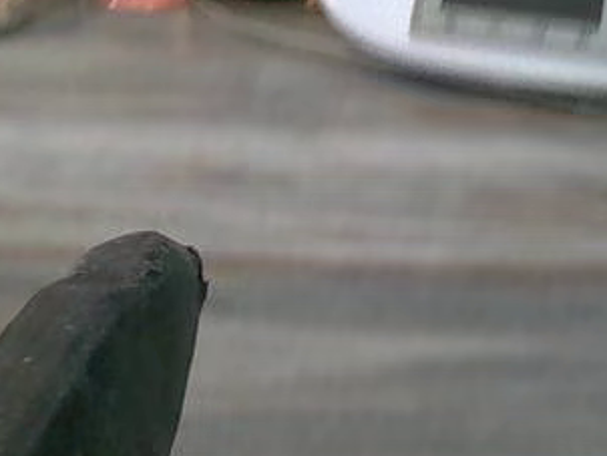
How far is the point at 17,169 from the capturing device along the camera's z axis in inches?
14.00

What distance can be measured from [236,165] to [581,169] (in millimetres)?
161

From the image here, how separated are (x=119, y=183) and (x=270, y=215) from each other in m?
0.069

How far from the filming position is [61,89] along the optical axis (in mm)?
447

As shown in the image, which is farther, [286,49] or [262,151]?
[286,49]

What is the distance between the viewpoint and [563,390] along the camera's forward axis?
22.9 cm

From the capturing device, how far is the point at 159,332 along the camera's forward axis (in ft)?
0.282

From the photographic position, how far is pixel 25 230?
0.308m

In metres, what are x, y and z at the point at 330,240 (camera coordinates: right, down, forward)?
(0.010, 0.004, 0.307)

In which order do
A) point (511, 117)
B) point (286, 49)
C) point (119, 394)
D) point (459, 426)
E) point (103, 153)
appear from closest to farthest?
1. point (119, 394)
2. point (459, 426)
3. point (103, 153)
4. point (511, 117)
5. point (286, 49)

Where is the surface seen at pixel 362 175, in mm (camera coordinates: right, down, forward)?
(26, -23, 360)

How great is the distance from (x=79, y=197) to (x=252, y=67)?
0.190 metres

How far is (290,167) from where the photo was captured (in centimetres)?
36.6

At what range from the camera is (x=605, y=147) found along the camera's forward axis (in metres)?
0.398

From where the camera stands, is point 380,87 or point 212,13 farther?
point 212,13

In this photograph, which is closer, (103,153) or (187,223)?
(187,223)

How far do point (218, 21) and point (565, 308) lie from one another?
1.261 feet

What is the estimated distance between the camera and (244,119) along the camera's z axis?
0.417 m

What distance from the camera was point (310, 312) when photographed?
0.864ft

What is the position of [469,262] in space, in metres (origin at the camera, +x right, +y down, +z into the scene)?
(0.061, 0.013, 0.295)

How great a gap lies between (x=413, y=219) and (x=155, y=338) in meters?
0.247

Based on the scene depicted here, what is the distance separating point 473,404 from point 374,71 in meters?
0.307

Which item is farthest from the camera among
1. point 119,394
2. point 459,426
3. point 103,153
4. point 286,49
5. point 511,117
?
point 286,49
